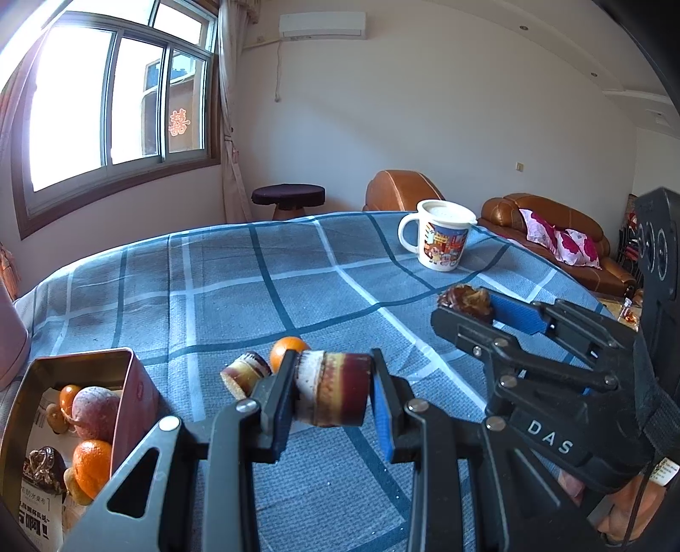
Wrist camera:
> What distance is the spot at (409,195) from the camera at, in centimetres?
Roughly 123.7 cm
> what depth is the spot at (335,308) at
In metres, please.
Roughly 0.299 m
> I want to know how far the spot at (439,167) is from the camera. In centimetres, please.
Roughly 213.5 cm
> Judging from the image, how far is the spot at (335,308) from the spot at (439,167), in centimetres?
Roughly 241.5 cm
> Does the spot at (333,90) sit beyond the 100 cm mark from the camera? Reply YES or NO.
YES
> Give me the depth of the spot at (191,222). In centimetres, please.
Roughly 172.2 cm
